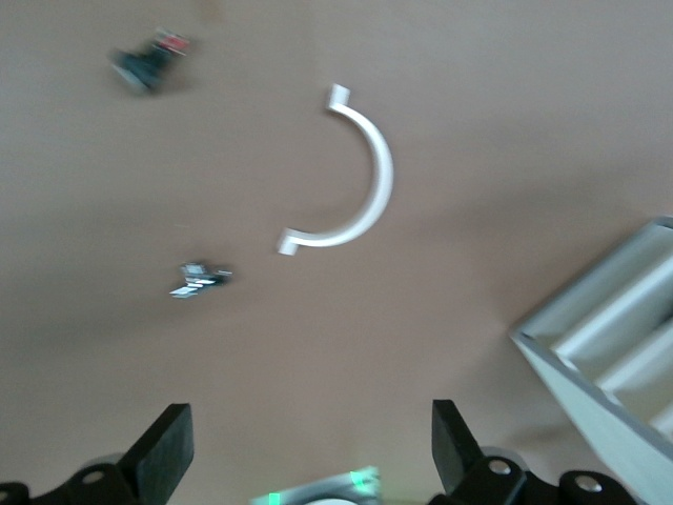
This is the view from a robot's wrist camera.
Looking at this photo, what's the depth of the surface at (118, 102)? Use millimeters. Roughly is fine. 407 millimeters
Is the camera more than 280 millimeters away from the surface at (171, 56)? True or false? true
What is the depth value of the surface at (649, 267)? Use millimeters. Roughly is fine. 570 millimeters
